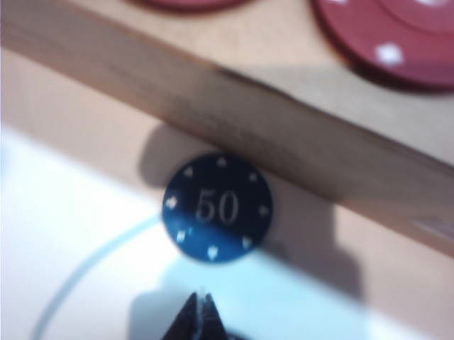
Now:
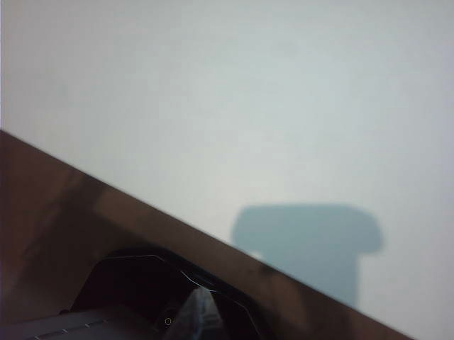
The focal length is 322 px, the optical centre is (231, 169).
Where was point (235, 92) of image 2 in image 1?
out of view
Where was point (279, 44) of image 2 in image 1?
out of view
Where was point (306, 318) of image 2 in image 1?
out of view
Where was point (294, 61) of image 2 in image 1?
out of view
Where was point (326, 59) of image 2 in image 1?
out of view
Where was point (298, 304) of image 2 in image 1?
out of view
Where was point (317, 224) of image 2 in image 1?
out of view
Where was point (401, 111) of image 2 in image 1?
out of view
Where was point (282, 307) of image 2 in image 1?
out of view
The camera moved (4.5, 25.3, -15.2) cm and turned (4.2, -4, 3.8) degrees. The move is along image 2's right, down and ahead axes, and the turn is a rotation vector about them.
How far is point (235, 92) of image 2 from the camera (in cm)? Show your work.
Match in image 1: out of view, so can't triangulate
Depth by eye: about 22.1 cm
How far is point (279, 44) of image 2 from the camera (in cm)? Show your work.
Match in image 1: out of view, so can't triangulate
Depth by eye: about 22.3 cm
